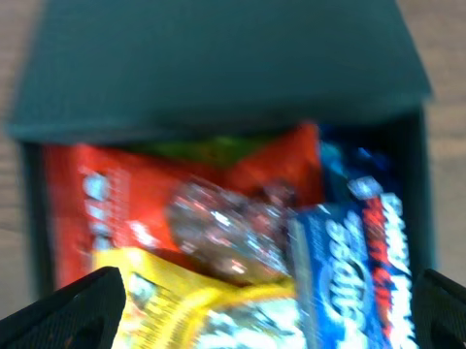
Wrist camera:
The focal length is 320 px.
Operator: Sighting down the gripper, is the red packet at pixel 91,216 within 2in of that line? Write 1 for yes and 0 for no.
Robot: 0
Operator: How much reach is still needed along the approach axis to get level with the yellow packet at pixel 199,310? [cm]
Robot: It's 4.5cm.
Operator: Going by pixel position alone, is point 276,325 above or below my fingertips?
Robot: Point 276,325 appears below the fingertips in the image.
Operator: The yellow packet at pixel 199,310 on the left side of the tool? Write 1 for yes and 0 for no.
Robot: 1
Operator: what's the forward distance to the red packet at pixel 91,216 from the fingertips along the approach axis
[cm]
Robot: That'd be 7.0cm.
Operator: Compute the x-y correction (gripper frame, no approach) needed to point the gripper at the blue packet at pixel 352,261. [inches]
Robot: Shift 1.8in right and 1.4in down.
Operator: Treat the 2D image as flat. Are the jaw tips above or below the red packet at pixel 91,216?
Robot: In the 2D image, the jaw tips are below the red packet at pixel 91,216.
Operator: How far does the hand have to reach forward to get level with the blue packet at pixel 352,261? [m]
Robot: 0.052m from the fingertips.
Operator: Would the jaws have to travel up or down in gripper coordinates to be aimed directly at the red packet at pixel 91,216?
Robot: Move down.
